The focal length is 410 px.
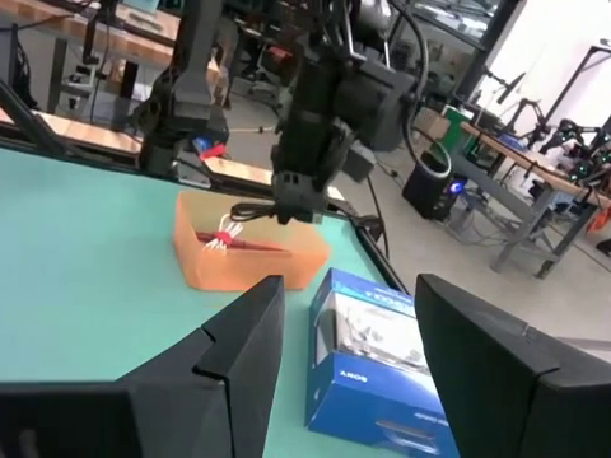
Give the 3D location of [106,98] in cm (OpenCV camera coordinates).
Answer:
(-128.1, -84.1, 269.5)

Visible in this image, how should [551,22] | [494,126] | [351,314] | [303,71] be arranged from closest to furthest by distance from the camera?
[303,71]
[351,314]
[494,126]
[551,22]

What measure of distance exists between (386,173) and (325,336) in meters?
3.760

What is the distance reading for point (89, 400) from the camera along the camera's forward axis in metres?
0.035

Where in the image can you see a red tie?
(222, 238)

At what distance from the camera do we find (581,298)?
10.490 feet

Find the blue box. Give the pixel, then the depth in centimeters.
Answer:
[360,356], 38.9 centimeters

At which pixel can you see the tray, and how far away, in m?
(246,255), 0.468 m

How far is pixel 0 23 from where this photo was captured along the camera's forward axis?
1.284 meters

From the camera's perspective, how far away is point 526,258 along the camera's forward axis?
353.3 centimetres

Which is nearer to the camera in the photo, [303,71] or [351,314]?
[303,71]

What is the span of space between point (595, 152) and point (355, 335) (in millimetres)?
3552

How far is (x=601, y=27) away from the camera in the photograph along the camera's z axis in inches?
158.02

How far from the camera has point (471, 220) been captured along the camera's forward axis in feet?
12.322

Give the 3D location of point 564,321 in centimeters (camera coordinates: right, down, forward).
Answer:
(176.6, 62.9, 274.0)

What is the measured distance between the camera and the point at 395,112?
0.383 metres

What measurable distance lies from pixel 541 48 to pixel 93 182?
16.552ft

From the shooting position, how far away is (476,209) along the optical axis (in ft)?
11.680

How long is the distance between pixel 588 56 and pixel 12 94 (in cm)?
418.8
